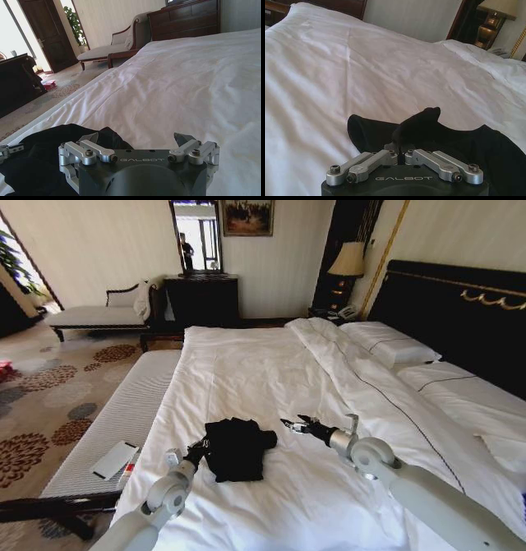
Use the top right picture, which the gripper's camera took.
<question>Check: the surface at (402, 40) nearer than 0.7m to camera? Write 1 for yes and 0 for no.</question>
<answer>0</answer>
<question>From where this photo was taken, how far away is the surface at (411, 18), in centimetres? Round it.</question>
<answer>343cm</answer>
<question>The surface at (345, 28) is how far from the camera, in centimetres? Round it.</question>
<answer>102cm</answer>
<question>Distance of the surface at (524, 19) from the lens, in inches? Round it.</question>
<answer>89in</answer>
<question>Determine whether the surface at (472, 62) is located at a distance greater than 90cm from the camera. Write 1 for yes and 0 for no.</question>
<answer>1</answer>
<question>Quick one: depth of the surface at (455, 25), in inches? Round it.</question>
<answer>138in</answer>
